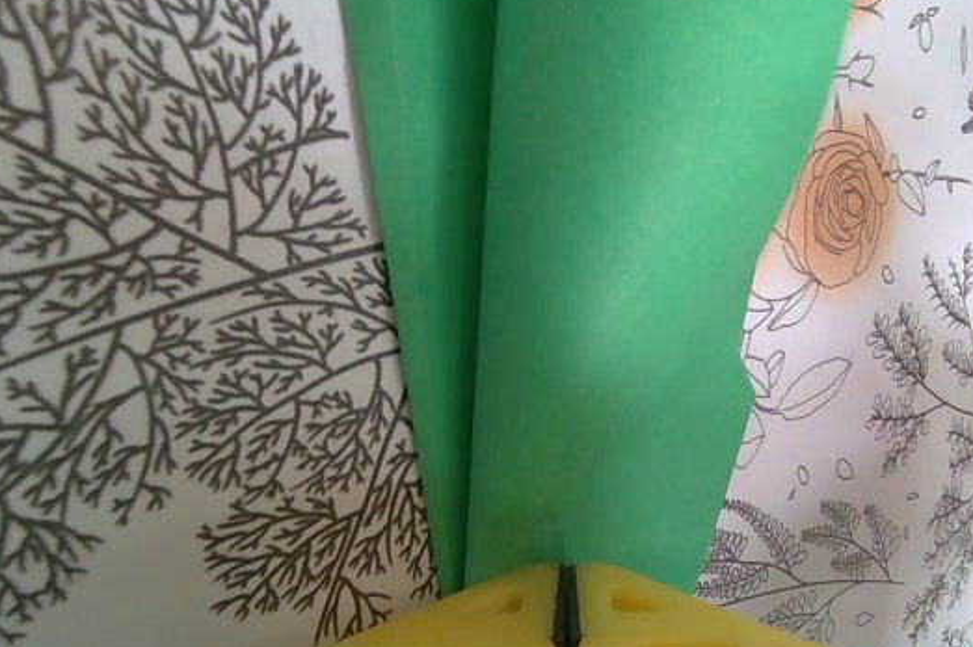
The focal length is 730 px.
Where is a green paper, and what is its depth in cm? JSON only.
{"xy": [672, 13], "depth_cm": 7.9}
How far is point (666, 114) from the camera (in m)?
0.08
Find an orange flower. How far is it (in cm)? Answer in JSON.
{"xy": [834, 212], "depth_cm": 12.0}
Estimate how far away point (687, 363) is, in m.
0.10
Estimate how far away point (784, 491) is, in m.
0.12
